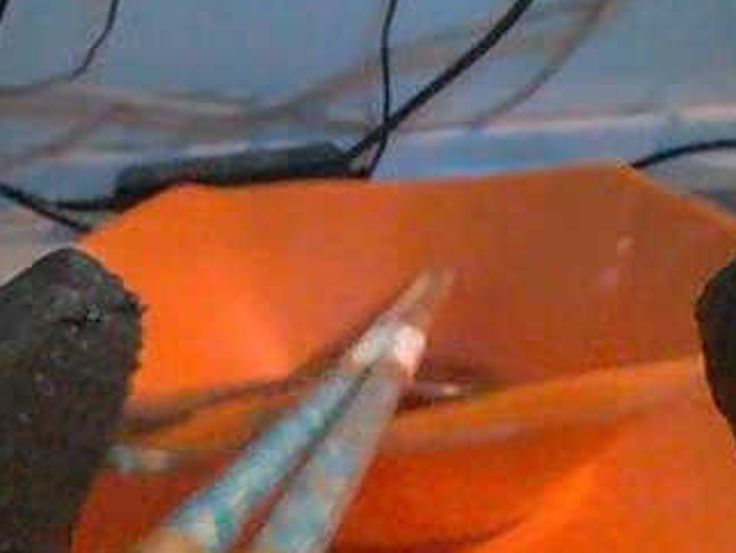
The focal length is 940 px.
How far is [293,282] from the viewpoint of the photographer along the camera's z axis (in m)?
0.305

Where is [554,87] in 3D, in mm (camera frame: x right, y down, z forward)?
(110, -112, 545)

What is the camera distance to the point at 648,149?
0.548m

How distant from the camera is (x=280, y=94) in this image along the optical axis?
20.99 inches

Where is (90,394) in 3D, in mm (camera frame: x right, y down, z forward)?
(-27, 11, 88)

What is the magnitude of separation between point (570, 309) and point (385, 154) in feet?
0.908

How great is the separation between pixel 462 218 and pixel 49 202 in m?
0.288

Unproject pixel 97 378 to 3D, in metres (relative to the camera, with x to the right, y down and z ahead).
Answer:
(-0.026, 0.010, 0.090)

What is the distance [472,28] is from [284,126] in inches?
4.81

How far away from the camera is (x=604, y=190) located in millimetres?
295

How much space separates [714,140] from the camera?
548 millimetres

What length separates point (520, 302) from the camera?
29.6cm

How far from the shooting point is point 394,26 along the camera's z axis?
519 millimetres

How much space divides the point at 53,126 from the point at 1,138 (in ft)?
0.107

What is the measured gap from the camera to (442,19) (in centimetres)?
51.8

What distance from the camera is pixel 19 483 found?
73mm

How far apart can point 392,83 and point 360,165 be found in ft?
0.168
